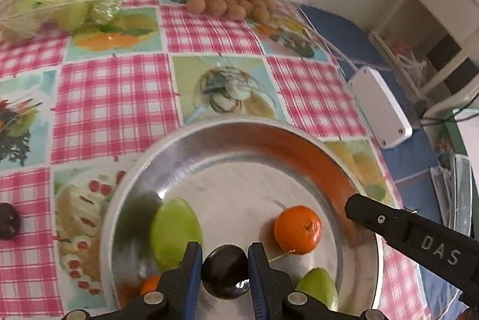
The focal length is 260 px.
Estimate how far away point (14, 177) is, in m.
0.171
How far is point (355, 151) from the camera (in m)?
0.282
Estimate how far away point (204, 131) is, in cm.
20.0
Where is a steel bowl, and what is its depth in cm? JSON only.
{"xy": [239, 171], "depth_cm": 22.6}
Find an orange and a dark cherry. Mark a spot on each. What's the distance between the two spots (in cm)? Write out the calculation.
Orange: pixel (297, 231), depth ≈ 18.6 cm
Dark cherry: pixel (4, 218), depth ≈ 14.0 cm
Gap in the image plane ≈ 22.1 cm
Depth gap = 18.6 - 14.0 = 4.6 cm
Straight-line distance = √(gap in the image plane² + depth gap²) = √(22.1² + 4.6²) = 22.6 cm
